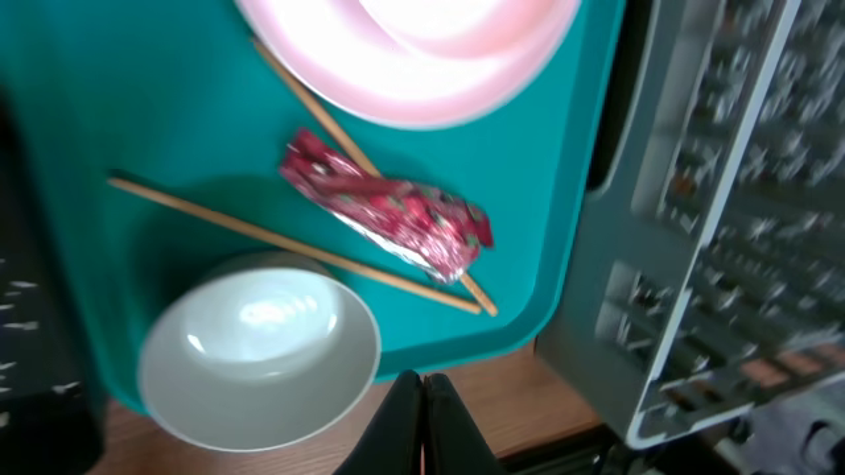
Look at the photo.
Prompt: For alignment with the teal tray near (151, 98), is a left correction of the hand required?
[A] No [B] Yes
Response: B

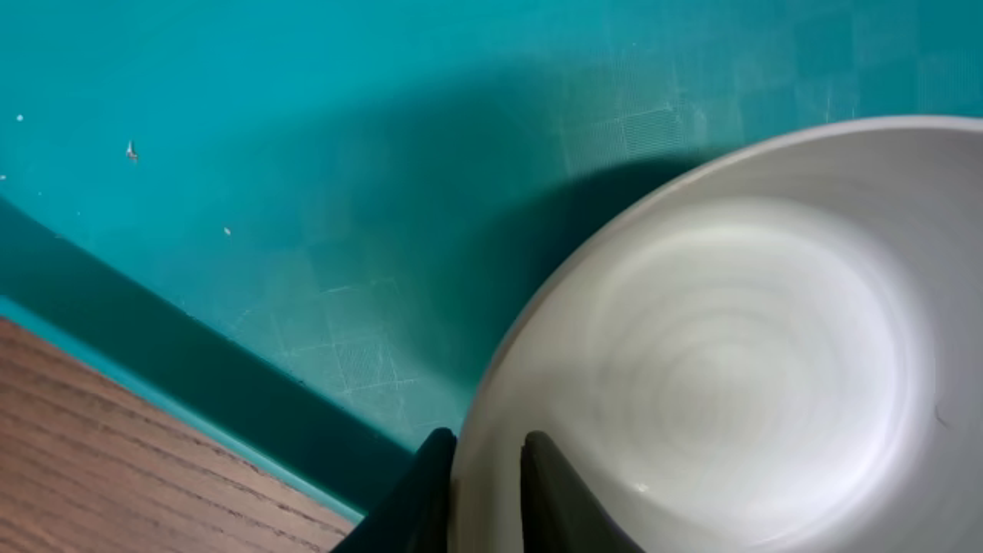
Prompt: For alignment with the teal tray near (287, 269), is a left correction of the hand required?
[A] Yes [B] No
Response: A

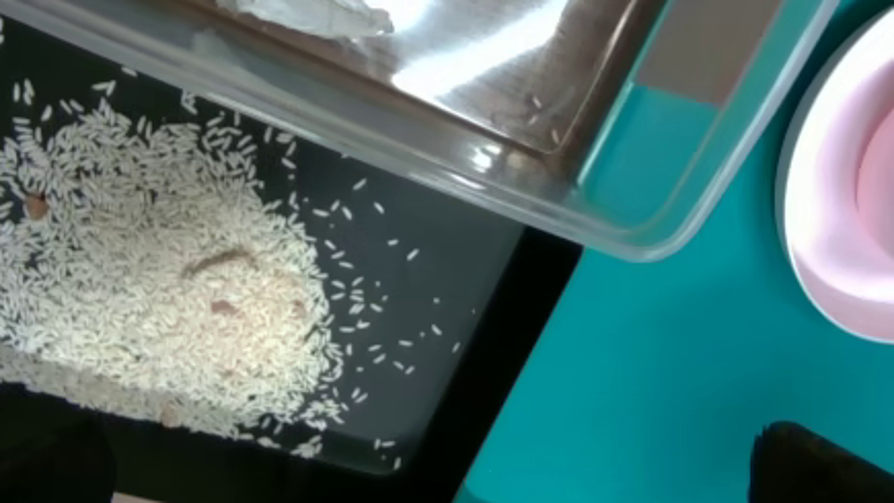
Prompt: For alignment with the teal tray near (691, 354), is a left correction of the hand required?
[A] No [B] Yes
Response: A

